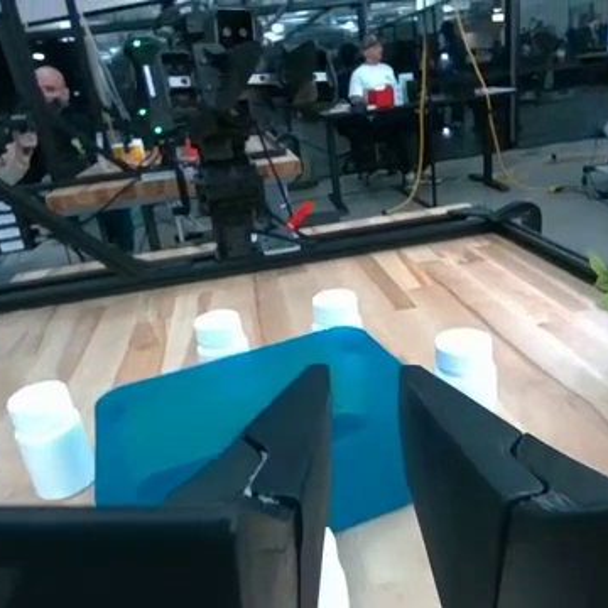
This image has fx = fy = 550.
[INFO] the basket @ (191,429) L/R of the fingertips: left
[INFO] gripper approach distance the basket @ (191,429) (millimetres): 230
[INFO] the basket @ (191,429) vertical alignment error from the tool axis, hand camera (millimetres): down: 161
